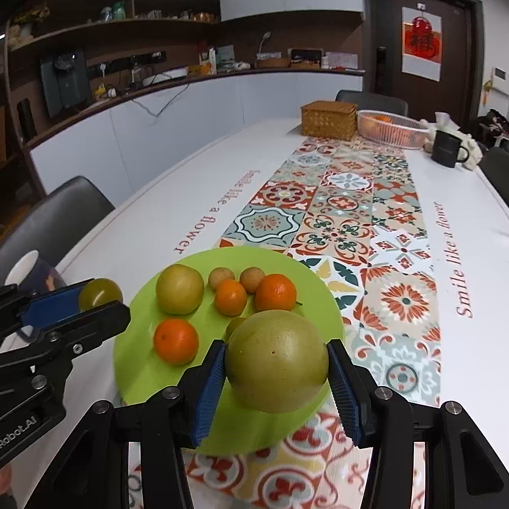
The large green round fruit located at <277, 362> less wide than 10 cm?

Yes.

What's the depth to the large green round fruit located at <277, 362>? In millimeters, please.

About 93 mm.

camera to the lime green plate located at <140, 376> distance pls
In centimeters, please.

About 18.6 cm.

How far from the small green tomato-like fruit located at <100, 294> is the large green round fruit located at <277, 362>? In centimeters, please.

About 10.1 cm.

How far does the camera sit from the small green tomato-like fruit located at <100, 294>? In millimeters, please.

About 111 mm.

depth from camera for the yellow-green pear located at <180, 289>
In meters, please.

About 0.216 m.

